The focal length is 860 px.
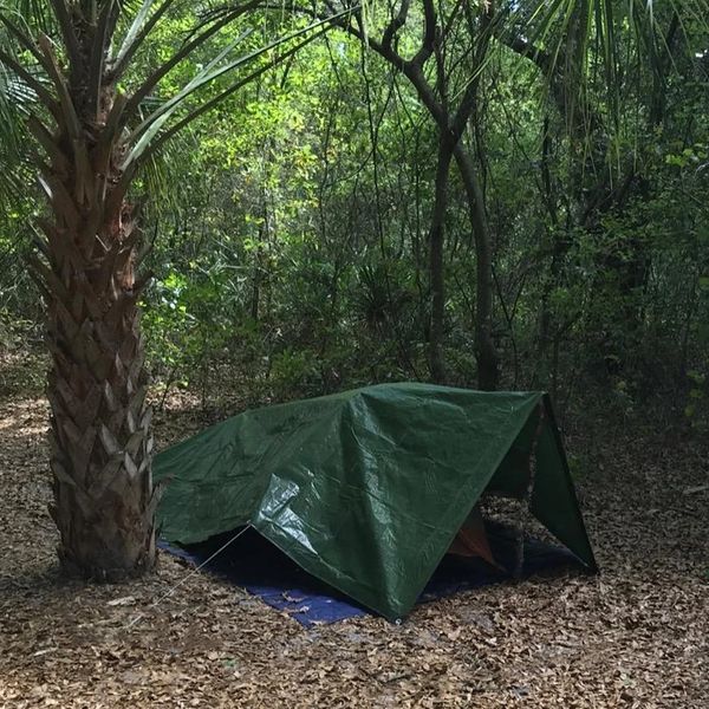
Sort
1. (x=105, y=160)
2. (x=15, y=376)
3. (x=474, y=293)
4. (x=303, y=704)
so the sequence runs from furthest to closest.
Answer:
1. (x=15, y=376)
2. (x=474, y=293)
3. (x=105, y=160)
4. (x=303, y=704)

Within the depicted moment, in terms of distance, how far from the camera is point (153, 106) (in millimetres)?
6863

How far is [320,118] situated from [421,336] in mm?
3666

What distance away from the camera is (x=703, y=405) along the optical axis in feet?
28.3

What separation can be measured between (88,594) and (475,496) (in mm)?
2237

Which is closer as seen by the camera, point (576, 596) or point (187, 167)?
point (576, 596)

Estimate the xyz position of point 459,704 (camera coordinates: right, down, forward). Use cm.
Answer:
(45, 149, 368)

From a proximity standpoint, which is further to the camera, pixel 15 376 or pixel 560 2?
pixel 15 376

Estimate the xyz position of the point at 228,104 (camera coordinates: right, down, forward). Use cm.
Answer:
(-151, -300, 1037)

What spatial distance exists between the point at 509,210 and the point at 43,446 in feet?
18.9

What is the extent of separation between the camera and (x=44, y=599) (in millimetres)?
4570

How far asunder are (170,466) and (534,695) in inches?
148

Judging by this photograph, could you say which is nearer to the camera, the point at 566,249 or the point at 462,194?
the point at 566,249

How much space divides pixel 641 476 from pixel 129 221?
18.6ft

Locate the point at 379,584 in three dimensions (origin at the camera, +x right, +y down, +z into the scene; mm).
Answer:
(141, 1273, 4781)

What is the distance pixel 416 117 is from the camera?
1057cm

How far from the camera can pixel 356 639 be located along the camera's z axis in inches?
171

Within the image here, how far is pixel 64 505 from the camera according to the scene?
15.4 feet

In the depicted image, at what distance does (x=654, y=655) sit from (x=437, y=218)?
4.94 metres

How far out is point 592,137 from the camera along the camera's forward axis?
314 inches

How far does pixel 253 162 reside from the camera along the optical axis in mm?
12094

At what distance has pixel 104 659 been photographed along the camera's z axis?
3906mm

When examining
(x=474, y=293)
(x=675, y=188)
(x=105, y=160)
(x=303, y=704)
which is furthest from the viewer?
(x=474, y=293)
